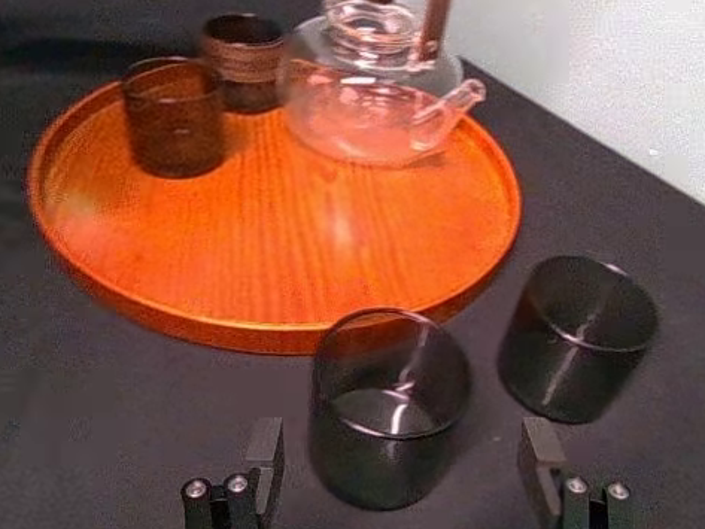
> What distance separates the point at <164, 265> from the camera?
roughly 34.2 centimetres
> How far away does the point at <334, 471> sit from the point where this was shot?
roughly 23.9 centimetres
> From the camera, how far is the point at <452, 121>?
roughly 40.6 centimetres
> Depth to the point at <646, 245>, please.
roughly 40.9 centimetres
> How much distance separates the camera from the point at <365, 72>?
roughly 40.3 centimetres
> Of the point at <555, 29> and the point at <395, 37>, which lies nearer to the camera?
the point at <395, 37>
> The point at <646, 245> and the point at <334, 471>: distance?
roughly 29.3 centimetres
